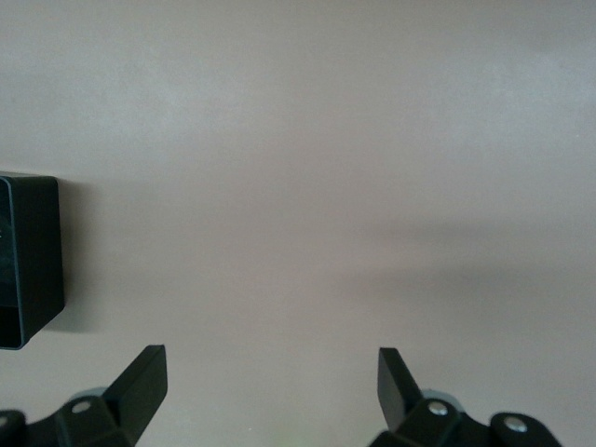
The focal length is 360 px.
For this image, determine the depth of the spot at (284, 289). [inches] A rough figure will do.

Approximately 22in

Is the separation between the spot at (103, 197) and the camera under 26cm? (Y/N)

N

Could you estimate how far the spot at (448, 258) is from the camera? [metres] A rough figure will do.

Approximately 0.55m

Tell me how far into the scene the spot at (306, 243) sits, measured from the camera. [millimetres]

Approximately 555mm

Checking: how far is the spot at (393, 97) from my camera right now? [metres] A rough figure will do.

Approximately 0.51m

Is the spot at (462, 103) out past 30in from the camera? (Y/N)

N

